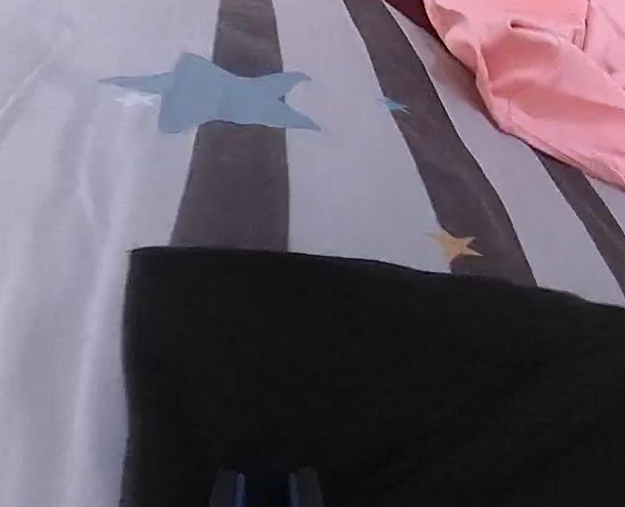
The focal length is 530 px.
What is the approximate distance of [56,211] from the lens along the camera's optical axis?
0.574ft

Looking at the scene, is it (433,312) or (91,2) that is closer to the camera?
(433,312)

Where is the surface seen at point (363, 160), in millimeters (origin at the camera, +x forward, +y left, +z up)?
(246, -24, 44)

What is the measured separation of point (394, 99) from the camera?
0.31 meters

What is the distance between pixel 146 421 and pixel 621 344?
0.17 m

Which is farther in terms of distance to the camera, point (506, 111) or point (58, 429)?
point (506, 111)

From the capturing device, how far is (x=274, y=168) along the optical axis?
0.22 m

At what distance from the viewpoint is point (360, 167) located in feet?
0.79

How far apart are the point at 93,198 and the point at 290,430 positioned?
0.12 m

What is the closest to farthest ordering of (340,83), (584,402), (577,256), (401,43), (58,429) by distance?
(58,429), (584,402), (577,256), (340,83), (401,43)

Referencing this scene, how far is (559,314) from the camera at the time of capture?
180mm

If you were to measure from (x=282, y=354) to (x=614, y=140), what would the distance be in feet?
1.00

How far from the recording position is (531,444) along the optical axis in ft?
0.44

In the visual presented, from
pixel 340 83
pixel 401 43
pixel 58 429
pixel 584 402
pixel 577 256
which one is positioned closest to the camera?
pixel 58 429

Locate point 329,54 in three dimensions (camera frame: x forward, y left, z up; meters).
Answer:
(0.339, -0.013, 0.133)

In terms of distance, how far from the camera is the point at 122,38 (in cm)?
29.5

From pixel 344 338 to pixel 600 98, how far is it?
0.935ft

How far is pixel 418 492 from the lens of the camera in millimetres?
119

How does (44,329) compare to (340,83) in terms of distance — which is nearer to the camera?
(44,329)

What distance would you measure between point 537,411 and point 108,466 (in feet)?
0.40

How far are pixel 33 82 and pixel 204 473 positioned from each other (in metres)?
0.22

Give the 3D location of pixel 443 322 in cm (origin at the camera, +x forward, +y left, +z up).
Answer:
(16.2, -4.1, -2.1)

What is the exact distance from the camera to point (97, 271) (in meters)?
0.16
